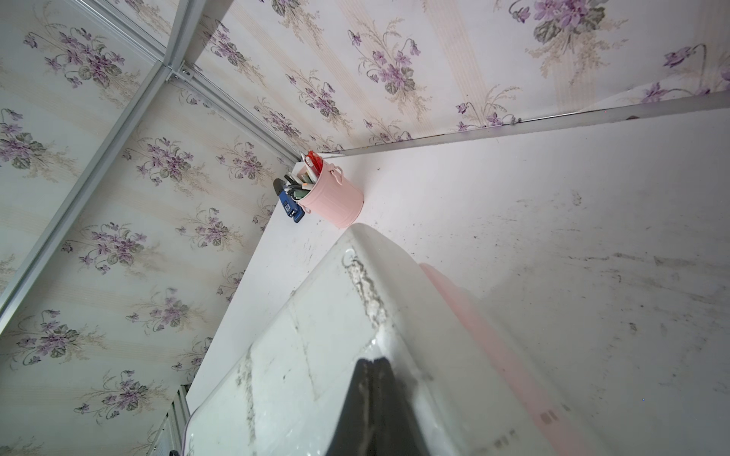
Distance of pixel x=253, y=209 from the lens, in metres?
Approximately 0.820 metres.
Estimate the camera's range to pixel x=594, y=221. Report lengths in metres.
It's 0.260 metres away.
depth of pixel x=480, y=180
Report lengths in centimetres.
36.2 centimetres from the camera.
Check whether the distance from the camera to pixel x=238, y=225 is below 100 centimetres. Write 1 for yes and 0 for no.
1
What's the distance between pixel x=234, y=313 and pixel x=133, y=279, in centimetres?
I get 25.6 centimetres.
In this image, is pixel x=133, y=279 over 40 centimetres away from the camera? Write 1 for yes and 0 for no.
1
